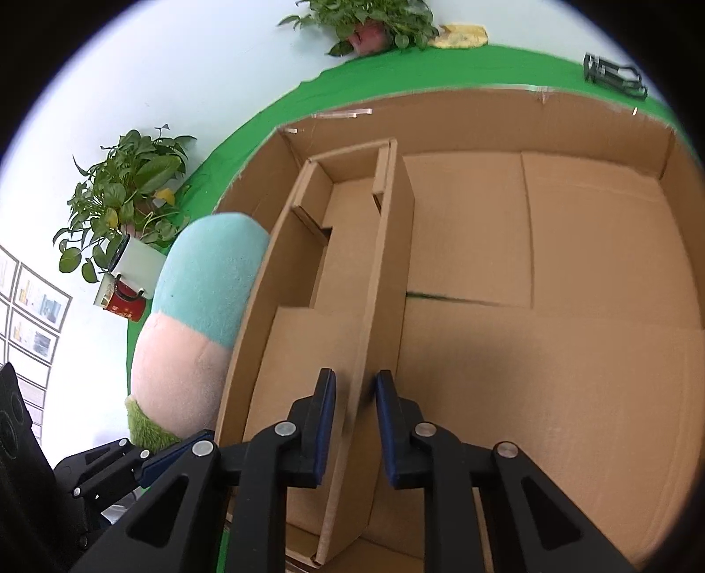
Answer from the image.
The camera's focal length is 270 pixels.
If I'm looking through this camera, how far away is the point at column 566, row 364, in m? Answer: Approx. 0.123 m
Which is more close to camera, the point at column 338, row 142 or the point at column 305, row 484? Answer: The point at column 305, row 484
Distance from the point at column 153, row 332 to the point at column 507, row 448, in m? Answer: Approx. 0.200 m
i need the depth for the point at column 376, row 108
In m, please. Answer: Approx. 0.220 m
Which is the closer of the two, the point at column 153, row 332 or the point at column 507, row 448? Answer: The point at column 507, row 448
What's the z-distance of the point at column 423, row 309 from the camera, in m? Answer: Approx. 0.179 m
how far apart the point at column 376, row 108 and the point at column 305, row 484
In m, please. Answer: Approx. 0.296 m
